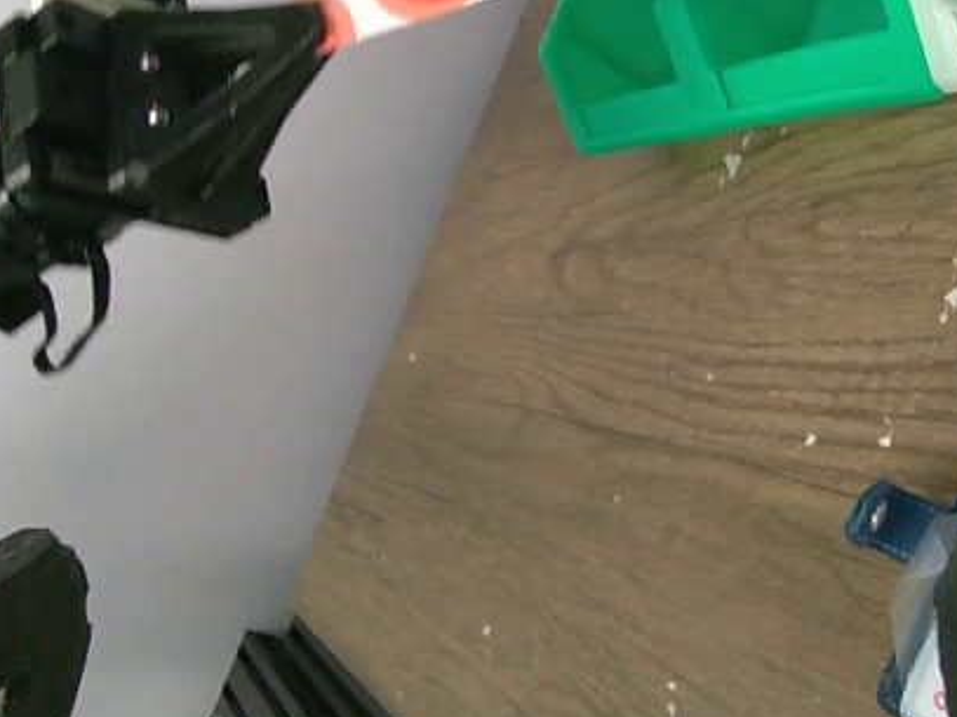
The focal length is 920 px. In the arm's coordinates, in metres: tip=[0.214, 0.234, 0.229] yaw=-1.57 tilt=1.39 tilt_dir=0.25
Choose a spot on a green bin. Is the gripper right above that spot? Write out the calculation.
Green bin: at (737, 1)
Where the gripper would land: right of the picture
Offset right in the picture: about -0.030 m
Offset up in the picture: about 0.354 m
Picture right, in the arm's axes = (cos(yaw), sin(yaw)) = (cos(-1.57), sin(-1.57)) = (0.001, -1.000)
Picture up, in the arm's axes = (-sin(yaw), cos(yaw)) = (1.000, 0.001)
Move = offset right * picture right + offset up * picture up = -0.030 * (0.001, -1.000) + 0.354 * (1.000, 0.001) = (0.354, 0.030) m
Goal = tip + move = (0.214, 0.234) + (0.354, 0.030) = (0.568, 0.264) m
Distance to move = sqrt(0.354^2 + 0.030^2) = 0.355 m
Lined up (within 0.02 m)? 0.355 >= 0.02, so no
